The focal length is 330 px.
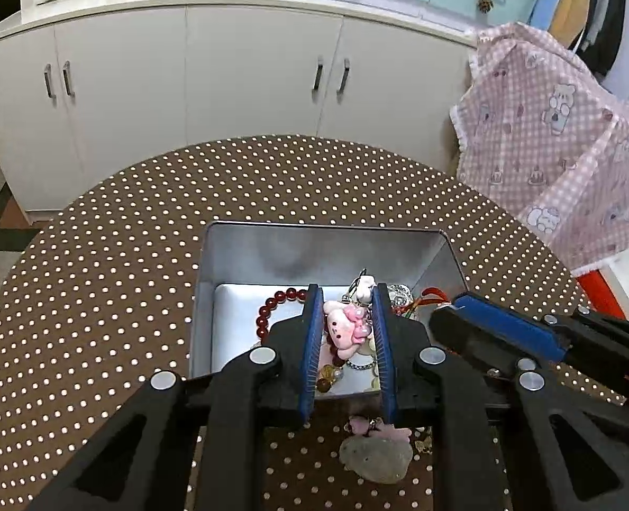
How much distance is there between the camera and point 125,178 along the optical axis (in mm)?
259

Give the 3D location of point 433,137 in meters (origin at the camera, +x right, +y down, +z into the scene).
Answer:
(0.372, -0.366, 0.936)

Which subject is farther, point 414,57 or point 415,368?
point 414,57

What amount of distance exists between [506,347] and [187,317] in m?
0.180

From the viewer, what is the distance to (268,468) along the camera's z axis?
0.504 ft

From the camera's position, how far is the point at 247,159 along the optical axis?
0.982 feet

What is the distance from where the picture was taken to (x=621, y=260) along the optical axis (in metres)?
0.772

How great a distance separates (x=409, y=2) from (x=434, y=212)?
743 mm

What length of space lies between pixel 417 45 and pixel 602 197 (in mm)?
643

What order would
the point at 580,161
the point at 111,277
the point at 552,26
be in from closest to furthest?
the point at 111,277 < the point at 580,161 < the point at 552,26

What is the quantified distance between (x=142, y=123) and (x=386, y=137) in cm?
70.7

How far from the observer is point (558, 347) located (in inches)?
4.10

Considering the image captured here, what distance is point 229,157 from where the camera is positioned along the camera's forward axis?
0.297m

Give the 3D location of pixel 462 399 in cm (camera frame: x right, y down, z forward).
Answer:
(3.1, 3.3, 6.2)

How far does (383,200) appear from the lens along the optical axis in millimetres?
296

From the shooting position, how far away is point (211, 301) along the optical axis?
196mm

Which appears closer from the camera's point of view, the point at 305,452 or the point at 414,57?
the point at 305,452

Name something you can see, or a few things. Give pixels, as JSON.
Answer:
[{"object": "pink charm", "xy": [344, 329]}]
